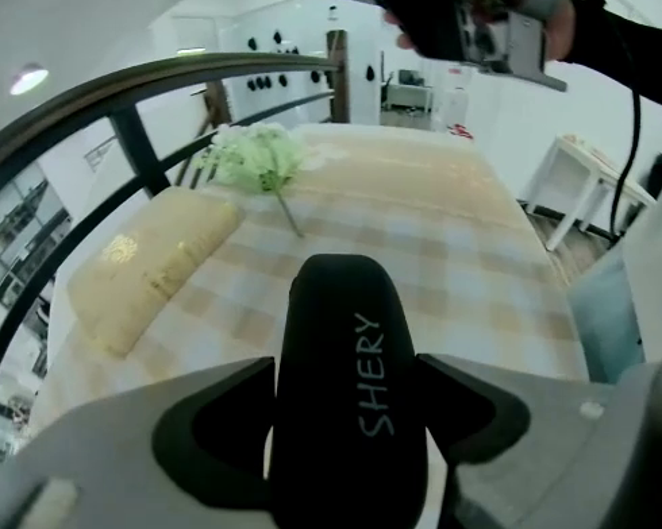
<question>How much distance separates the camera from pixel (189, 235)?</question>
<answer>201mm</answer>
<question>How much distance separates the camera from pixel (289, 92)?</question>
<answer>2946mm</answer>
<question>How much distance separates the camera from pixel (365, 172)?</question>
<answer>352mm</answer>
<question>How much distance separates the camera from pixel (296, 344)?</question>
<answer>103mm</answer>
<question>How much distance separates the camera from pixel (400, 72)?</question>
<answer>3658mm</answer>
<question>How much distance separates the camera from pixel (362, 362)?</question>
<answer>91mm</answer>
